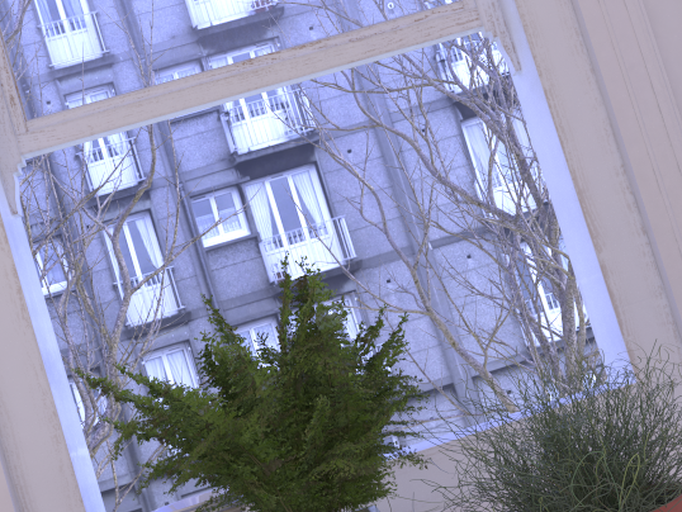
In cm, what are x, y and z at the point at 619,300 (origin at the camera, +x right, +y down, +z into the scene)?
(52, 8, 207)

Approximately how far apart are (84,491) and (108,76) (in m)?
0.79

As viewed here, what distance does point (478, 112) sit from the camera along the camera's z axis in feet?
12.4

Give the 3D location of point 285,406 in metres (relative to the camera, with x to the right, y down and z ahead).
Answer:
(-0.07, 0.19, 1.39)

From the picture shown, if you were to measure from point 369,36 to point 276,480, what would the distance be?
109 centimetres

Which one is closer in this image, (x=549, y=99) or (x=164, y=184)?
(x=549, y=99)

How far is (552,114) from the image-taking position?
2109mm

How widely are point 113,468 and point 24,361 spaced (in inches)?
78.0

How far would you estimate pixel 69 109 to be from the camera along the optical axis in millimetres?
2181

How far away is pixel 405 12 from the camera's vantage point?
88.1 inches

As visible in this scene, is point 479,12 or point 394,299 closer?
point 479,12

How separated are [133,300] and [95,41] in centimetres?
323

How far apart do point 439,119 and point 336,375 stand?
419 cm

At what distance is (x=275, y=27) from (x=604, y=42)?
63 centimetres

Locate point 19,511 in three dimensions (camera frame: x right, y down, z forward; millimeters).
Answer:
(-565, 449, 1976)

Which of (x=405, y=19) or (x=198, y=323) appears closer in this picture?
(x=405, y=19)

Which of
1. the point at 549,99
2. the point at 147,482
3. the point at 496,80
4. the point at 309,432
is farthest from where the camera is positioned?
the point at 496,80

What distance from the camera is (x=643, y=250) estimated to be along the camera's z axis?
2087 mm

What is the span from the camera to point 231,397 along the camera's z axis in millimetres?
1441

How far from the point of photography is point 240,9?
2.22 m

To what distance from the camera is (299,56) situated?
7.21 feet

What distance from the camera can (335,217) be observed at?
541 centimetres

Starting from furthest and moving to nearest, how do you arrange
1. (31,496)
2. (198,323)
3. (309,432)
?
(198,323) → (31,496) → (309,432)
